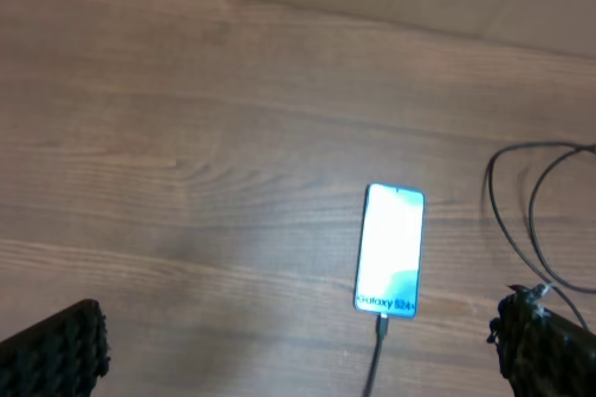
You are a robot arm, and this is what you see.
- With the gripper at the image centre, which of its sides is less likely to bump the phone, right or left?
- Left
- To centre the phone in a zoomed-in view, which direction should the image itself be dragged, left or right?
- Left
